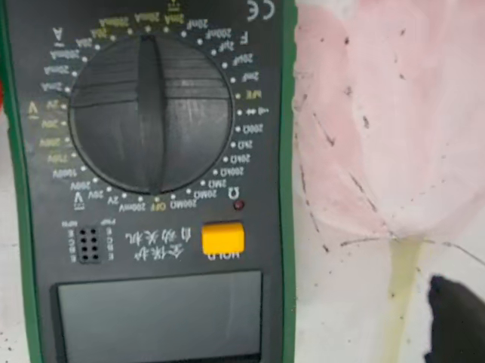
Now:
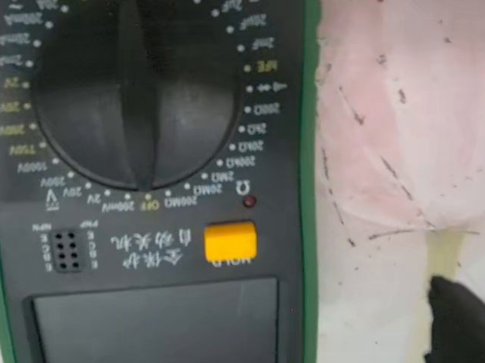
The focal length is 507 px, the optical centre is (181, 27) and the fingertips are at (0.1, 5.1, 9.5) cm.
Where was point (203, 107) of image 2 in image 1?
[203, 126]
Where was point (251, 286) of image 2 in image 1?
[239, 278]
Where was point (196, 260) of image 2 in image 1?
[195, 253]
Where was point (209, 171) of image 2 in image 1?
[206, 179]
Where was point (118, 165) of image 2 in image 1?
[133, 172]
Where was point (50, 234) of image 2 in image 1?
[76, 230]
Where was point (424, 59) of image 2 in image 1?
[383, 92]
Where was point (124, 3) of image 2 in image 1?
[142, 43]
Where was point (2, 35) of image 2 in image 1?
[47, 67]
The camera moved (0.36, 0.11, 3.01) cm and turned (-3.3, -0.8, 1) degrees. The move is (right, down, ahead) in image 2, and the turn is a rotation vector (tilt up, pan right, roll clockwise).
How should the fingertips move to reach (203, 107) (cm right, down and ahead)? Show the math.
Same point in image 1: (203, 126)
Lens distortion: small, but non-square pixels can throw off triangulation
Depth by eye ≈ 11.1 cm
Right of the camera ≈ 0.5 cm
Down from the camera ≈ 1.6 cm
Offset = (right, down, depth) - fingertips = (0.5, 1.6, 11.1) - (0.1, 5.1, 9.5) = (0.4, -3.5, 1.6) cm
Between the fingers? no
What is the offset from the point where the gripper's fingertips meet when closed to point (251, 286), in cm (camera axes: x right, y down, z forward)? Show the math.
Same point in image 1: (239, 278)
Lens distortion: small
With the camera's turn undone = (239, 278) rotated by (3.3, 0.8, -1) degrees = (249, 242)
Parallax in y = 242 - 286 = -44 px
Pixels from centre = 242 - 27 = 215 px
Depth = (focal length · move down - pixels from centre · move ahead) / parallax = (507 · 0.11 - 215 · 3.01) / (-44) = (55.77 - 647.15) / (-44) = -591.38 / (-44) = 13.4 cm
Right of the camera ≈ 1.8 cm
Down from the camera ≈ 6.4 cm
Offset = (right, down, depth) - fingertips = (1.8, 6.4, 13.4) - (0.1, 5.1, 9.5) = (1.7, 1.3, 3.9) cm
Between the fingers? no
